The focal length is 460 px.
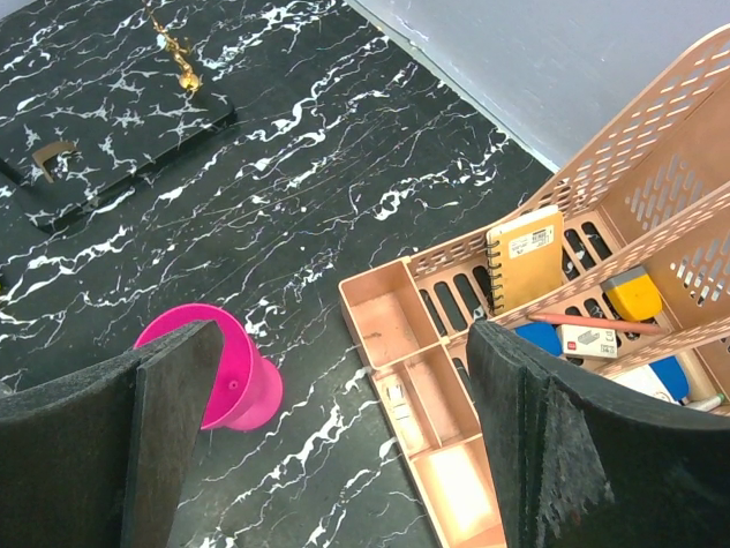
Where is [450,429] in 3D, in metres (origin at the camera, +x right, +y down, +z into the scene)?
(0.082, 0.149, 0.432)

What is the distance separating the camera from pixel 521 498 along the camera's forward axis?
103 millimetres

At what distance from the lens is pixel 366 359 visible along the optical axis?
40.9 centimetres

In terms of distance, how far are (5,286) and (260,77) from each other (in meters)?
0.383

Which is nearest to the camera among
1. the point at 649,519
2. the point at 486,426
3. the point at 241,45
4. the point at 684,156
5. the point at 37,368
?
the point at 649,519

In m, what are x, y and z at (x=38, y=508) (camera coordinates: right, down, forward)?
(-0.048, 0.035, 0.066)

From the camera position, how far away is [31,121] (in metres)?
0.537

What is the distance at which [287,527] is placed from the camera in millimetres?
411

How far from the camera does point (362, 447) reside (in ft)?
1.432

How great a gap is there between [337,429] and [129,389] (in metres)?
0.373

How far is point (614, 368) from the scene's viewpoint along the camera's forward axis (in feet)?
1.329

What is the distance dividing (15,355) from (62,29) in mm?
445

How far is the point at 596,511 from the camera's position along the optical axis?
7.3cm

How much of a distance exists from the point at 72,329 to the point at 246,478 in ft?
0.791

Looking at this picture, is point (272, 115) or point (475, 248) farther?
point (272, 115)

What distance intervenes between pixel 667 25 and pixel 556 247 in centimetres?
20.8

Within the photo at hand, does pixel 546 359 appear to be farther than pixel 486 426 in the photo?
No

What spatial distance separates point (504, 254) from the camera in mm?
431

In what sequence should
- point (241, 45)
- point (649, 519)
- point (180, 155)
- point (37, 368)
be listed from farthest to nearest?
point (241, 45) → point (180, 155) → point (37, 368) → point (649, 519)

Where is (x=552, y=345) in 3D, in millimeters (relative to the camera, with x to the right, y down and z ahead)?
(187, 71, 449)

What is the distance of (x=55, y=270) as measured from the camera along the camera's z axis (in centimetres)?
49.2

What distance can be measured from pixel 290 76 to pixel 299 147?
0.363ft

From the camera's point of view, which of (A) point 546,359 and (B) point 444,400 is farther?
(B) point 444,400
